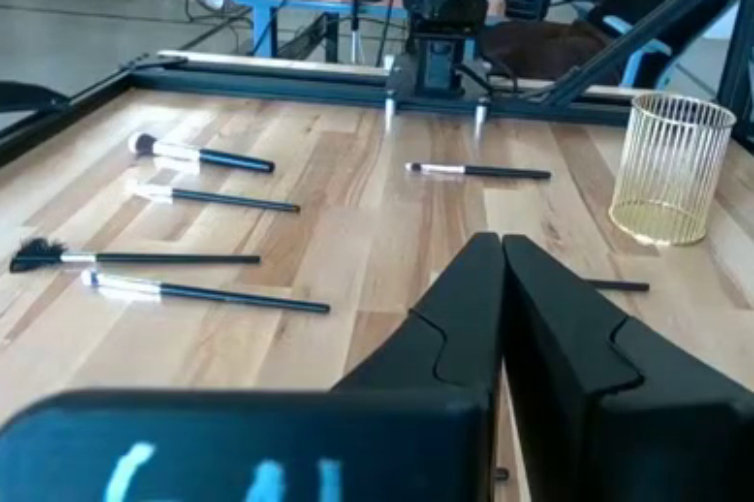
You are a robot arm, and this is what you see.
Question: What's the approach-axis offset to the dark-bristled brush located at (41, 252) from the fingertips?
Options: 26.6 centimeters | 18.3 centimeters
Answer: 26.6 centimeters

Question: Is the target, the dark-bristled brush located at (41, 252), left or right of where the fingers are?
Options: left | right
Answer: left

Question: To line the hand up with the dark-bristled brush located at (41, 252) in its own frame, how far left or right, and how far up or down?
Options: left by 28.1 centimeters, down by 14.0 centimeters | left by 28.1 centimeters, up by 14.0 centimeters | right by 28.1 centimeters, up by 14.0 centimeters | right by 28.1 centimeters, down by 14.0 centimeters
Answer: left by 28.1 centimeters, down by 14.0 centimeters

